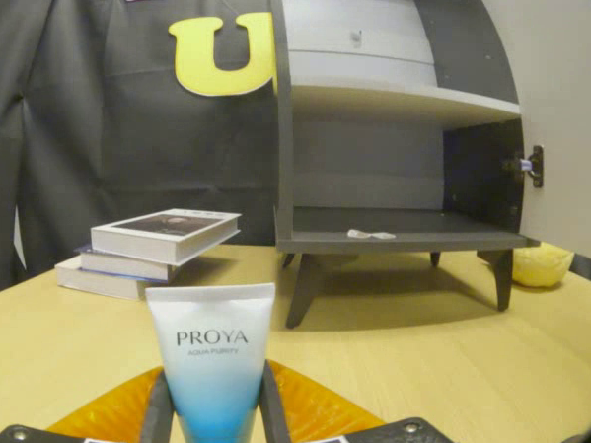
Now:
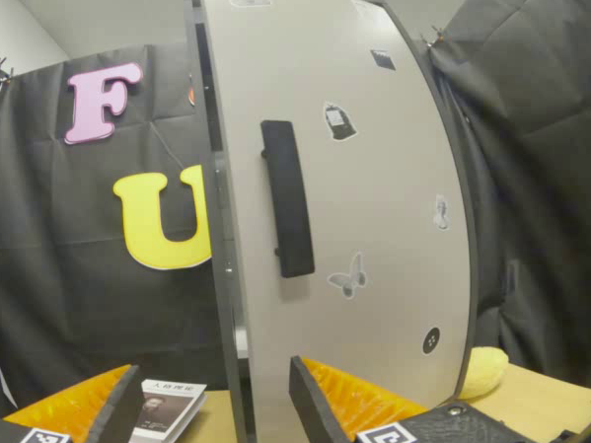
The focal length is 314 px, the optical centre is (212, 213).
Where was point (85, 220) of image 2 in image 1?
[137, 55]
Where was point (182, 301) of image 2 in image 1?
[227, 131]
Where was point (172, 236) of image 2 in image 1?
[224, 66]
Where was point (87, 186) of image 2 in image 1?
[142, 30]
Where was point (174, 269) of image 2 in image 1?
[223, 96]
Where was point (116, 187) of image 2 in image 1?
[172, 28]
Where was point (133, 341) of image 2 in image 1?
[168, 171]
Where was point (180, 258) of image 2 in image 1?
[230, 85]
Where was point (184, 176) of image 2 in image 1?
[239, 20]
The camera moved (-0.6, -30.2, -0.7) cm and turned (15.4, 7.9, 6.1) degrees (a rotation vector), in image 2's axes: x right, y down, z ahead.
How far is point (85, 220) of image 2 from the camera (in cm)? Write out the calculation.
Match in image 1: (137, 55)
Lens distortion: too large to triangulate
Estimated depth ≈ 92.1 cm
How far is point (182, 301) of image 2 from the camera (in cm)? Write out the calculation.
Match in image 1: (227, 131)
Lens distortion: too large to triangulate
Estimated depth ≈ 85.5 cm
